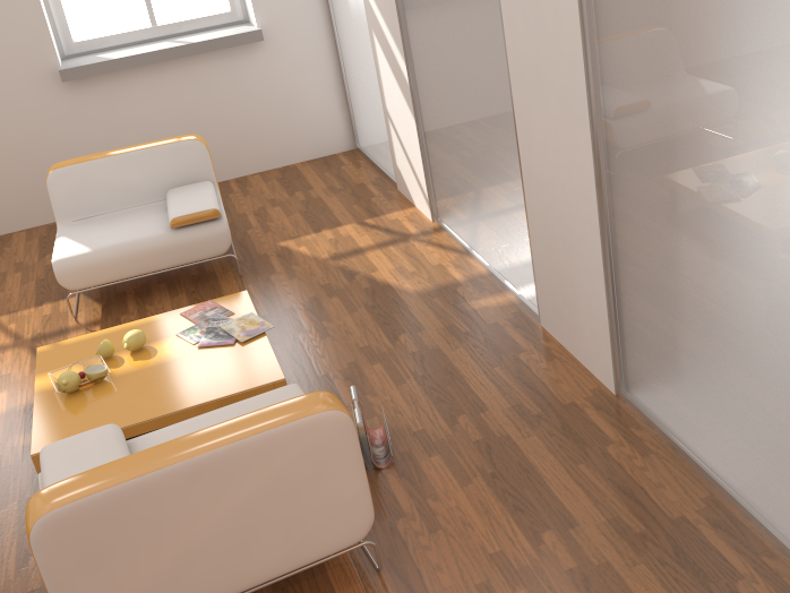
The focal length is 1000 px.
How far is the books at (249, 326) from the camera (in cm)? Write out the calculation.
Edge pixels: (219, 325), (273, 325)
True size ≈ 24.3 cm
Apparent size = 273 − 219 = 54 px
Distance from the camera = focal length × true size ÷ apparent size = 1000 × 24.3 ÷ 54 = 450.0 cm
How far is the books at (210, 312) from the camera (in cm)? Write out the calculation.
Edge pixels: (180, 314), (234, 315)
True size ≈ 25.6 cm
Apparent size = √((234 − 180)² + (315 − 314)²) = 54 px
Distance from the camera = focal length × true size ÷ apparent size = 1000 × 25.6 ÷ 54 = 474.1 cm
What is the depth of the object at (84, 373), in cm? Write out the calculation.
Edge pixels: (52, 385), (106, 364)
True size ≈ 24.9 cm
Apparent size = √((106 − 52)² + (385 − 364)²) = 58 px
Distance from the camera = focal length × true size ÷ apparent size = 1000 × 24.9 ÷ 58 = 429.3 cm
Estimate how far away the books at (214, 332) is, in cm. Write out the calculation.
Edge pixels: (199, 342), (235, 342)
True size ≈ 16.6 cm
Apparent size = 235 − 199 = 36 px
Distance from the camera = focal length × true size ÷ apparent size = 1000 × 16.6 ÷ 36 = 461.1 cm
